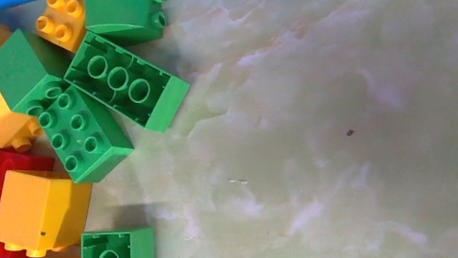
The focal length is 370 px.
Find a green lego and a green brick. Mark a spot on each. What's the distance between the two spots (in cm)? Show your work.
Green lego: pixel (136, 89), depth ≈ 19.8 cm
Green brick: pixel (124, 2), depth ≈ 19.9 cm
Difference in the image plane ≈ 4.8 cm
Depth difference = 19.9 − 19.8 = 0.1 cm
Total distance = √(difference in the image plane² + depth difference²) = √(4.8² + 0.1²) = 4.8 cm
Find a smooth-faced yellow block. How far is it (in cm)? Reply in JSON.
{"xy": [43, 207], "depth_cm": 19.0}
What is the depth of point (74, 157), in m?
0.198
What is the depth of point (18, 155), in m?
0.211
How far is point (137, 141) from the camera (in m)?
0.215
